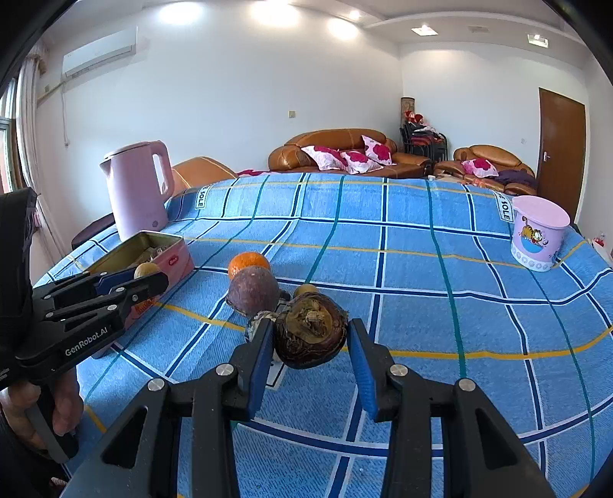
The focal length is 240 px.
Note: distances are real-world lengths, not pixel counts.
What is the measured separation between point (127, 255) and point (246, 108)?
2.437 m

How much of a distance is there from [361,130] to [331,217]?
314.5 centimetres

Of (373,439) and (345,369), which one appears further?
(345,369)

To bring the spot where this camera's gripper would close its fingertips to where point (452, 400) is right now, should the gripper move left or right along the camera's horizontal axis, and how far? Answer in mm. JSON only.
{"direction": "right", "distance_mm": 47}

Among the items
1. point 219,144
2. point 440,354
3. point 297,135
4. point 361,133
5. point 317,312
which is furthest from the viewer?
point 361,133

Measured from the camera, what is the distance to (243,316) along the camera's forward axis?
0.659 feet

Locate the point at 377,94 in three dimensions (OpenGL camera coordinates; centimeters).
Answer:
(111.0, 278.3, -300.3)

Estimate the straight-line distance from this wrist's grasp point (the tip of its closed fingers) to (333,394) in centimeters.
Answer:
6.1

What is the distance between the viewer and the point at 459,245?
29.4 centimetres

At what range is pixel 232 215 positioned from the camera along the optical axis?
44.3cm

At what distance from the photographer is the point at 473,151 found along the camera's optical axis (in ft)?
8.609

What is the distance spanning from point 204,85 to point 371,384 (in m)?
2.663

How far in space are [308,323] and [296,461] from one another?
0.093 metres

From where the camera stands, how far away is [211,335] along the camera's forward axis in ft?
0.664

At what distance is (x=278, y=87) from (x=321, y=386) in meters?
2.945

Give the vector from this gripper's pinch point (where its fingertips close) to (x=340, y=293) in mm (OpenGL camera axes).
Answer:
(30, 6, -109)

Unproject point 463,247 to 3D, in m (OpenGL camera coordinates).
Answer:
(0.225, 0.023, -0.289)

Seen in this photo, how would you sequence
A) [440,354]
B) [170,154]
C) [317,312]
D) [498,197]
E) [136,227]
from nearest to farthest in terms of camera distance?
[317,312], [440,354], [498,197], [136,227], [170,154]

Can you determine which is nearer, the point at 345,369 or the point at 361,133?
the point at 345,369

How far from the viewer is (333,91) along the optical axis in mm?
2576

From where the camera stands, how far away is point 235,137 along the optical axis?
7.061 ft

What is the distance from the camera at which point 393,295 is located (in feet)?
0.741

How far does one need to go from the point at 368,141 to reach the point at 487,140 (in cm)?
210.7

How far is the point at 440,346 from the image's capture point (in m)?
0.165

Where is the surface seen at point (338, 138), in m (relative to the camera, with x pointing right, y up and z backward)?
(0.364, 1.574, -2.634)

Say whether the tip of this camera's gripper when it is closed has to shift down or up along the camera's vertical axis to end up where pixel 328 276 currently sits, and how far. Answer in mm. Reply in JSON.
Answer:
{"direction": "up", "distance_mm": 22}

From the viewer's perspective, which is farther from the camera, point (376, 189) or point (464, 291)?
point (376, 189)
